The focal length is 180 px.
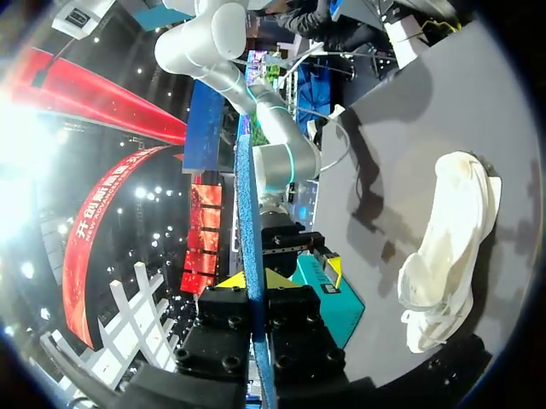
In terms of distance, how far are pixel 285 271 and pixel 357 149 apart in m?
0.454

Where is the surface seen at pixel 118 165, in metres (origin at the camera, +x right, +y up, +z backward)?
(-3.775, 0.972, -3.361)

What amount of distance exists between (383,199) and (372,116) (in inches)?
9.82

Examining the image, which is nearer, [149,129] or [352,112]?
[352,112]

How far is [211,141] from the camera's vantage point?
2.219 meters

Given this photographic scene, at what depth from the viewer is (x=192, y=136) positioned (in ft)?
7.166

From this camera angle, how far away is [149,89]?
12.420ft

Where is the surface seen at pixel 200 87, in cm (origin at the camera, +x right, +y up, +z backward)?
(-94.7, 165.6, -204.8)

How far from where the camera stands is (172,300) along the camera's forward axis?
565.6cm

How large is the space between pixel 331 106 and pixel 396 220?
2.401 meters

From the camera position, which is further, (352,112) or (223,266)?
(223,266)

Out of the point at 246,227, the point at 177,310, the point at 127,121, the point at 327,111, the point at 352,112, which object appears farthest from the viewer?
the point at 177,310

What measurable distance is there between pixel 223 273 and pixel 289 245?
7.450 m

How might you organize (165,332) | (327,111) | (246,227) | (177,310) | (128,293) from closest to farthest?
(246,227) < (327,111) < (128,293) < (165,332) < (177,310)

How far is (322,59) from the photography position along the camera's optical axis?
1962mm

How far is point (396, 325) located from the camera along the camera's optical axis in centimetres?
23.6

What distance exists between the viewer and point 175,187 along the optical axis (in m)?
6.217

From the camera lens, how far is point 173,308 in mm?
5561

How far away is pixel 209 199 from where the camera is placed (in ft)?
21.874

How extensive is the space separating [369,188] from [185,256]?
7.640m

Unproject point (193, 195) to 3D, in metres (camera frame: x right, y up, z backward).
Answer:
(-2.857, 0.326, -6.620)

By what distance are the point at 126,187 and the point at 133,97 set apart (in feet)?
8.212

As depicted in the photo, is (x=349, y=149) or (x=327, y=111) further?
(x=327, y=111)
